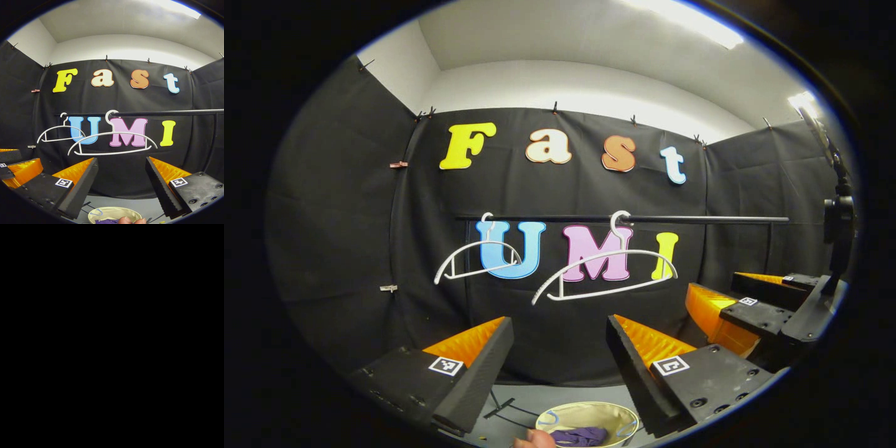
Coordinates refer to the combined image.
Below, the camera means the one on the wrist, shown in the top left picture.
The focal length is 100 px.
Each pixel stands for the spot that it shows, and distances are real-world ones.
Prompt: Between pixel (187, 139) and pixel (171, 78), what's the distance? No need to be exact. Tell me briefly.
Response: Pixel (187, 139) and pixel (171, 78) are 83 centimeters apart.

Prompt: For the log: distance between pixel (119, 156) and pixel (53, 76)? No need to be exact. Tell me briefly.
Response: The distance from pixel (119, 156) to pixel (53, 76) is 122 centimeters.

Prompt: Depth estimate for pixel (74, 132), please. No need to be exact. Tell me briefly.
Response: Looking through the camera, pixel (74, 132) is about 89 centimeters away.

